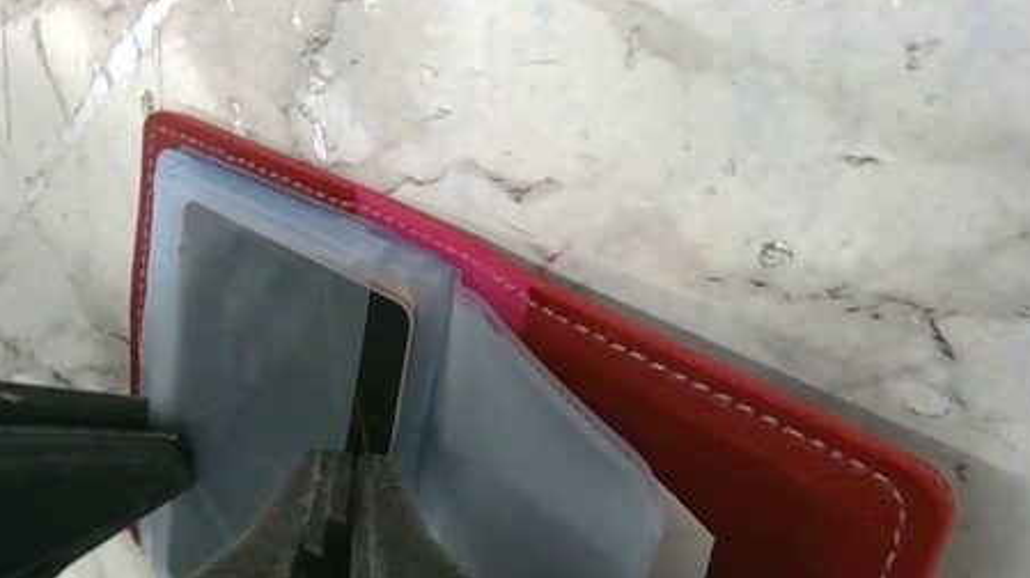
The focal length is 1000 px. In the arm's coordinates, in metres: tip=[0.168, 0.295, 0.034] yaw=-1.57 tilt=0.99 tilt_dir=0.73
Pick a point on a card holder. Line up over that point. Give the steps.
Card holder: at (824, 508)
Spot straight below the gripper: (454, 442)
Gap right in the picture ≈ 0.062 m
Gap up in the picture ≈ 0.006 m (measured in the arm's xy plane; from this camera angle, the point appears below the landing spot)
Picture right, in the arm's axes = (cos(yaw), sin(yaw)) = (cos(-1.57), sin(-1.57)) = (0.001, -1.000)
Picture up, in the arm's axes = (-sin(yaw), cos(yaw)) = (1.000, 0.001)
Move = gap right · picture right + gap up · picture up = 0.062 · (0.001, -1.000) + 0.006 · (1.000, 0.001) = (0.006, -0.062) m
New position = tip + move = (0.168, 0.295) + (0.006, -0.062) = (0.174, 0.233) m
Length of the move = √(0.006² + (-0.062)²) = 0.062 m
Lined up before moving (within 0.02 m)? 0.062 ≥ 0.02, so no
